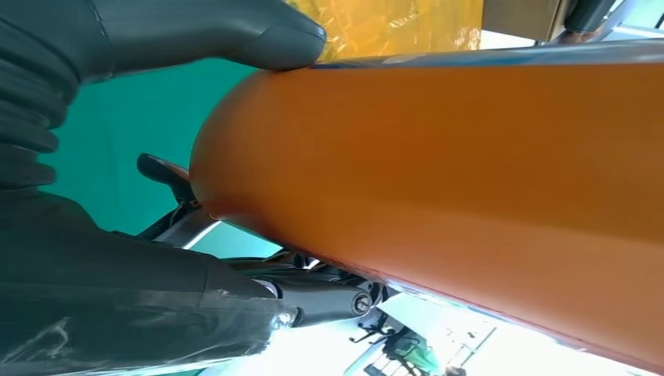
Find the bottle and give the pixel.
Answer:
(438,180)

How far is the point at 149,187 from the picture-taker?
30.6cm
